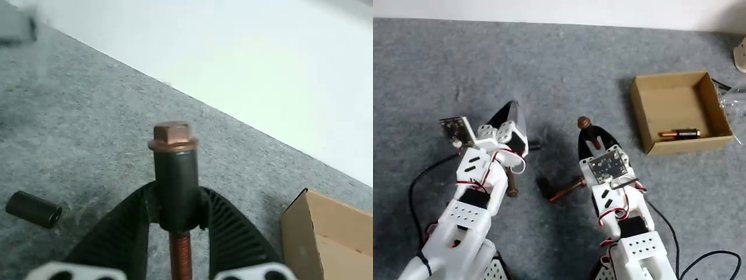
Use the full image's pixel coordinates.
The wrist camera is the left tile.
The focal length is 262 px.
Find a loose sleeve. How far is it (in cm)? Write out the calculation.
Location: (32, 209)
Opposite edges: (9, 199), (58, 219)
Span in the image = √((58 - 9)² + (219 - 199)²) = 53 px
True span ≈ 3.7 cm
Depth = focal length · true span / span in the image = 262 · 3.7 / 53 = 18.3 cm
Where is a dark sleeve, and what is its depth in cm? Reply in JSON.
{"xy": [174, 184], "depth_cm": 10.9}
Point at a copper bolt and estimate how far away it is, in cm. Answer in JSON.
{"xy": [171, 135], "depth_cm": 10.9}
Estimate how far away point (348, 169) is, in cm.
42.9
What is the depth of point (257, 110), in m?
0.435
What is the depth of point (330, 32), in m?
0.354
